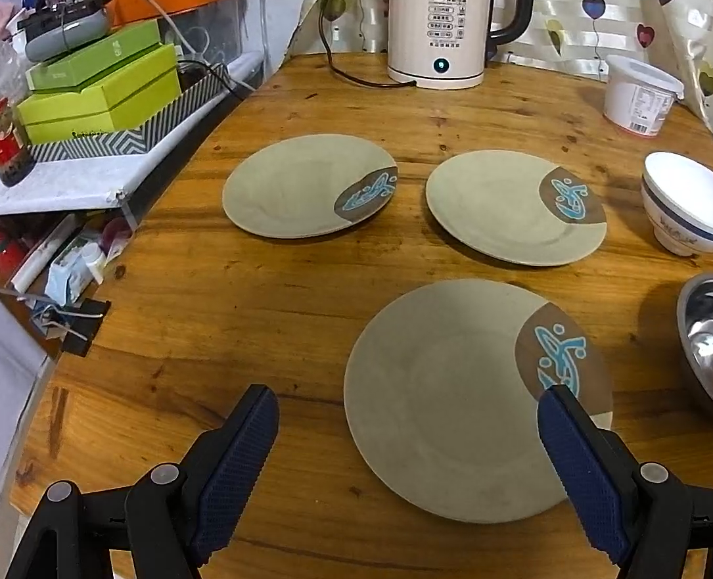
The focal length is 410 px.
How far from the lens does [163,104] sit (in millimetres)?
484

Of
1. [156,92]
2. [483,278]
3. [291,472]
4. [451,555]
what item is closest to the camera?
[451,555]

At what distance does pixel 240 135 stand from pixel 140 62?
0.642 feet

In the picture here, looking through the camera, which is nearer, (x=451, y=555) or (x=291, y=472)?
(x=451, y=555)

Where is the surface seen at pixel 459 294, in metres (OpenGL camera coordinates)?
(0.064, -0.003, -0.247)

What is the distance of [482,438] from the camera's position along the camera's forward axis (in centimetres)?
19.2

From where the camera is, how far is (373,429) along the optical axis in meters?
0.20

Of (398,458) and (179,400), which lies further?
(179,400)

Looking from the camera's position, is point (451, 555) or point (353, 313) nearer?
point (451, 555)

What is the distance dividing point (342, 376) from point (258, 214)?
0.15 metres

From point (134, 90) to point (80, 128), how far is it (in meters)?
0.10

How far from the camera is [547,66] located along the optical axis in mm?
583

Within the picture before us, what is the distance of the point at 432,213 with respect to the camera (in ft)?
0.95

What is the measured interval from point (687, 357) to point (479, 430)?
13.0 cm

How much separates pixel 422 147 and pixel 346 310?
215 millimetres

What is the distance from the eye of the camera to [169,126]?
1.526 feet

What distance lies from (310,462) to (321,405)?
3.3 centimetres

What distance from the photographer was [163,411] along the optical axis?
22.0 cm

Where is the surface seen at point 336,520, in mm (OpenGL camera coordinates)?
(-12, -113, -176)

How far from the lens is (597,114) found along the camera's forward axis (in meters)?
0.46

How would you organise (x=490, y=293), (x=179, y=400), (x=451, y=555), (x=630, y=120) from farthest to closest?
1. (x=630, y=120)
2. (x=490, y=293)
3. (x=179, y=400)
4. (x=451, y=555)

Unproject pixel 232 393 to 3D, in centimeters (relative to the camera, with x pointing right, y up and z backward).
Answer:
(-7.4, -6.1, -22.6)

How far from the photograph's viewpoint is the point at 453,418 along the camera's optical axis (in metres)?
0.20
